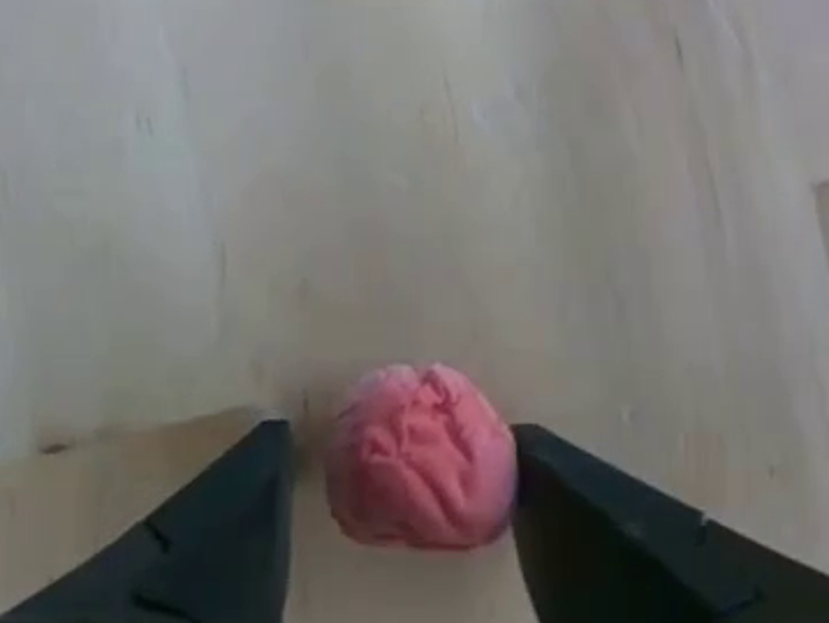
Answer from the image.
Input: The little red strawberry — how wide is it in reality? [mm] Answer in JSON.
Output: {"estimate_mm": 23}
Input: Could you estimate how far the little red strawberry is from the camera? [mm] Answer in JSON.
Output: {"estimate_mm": 86}
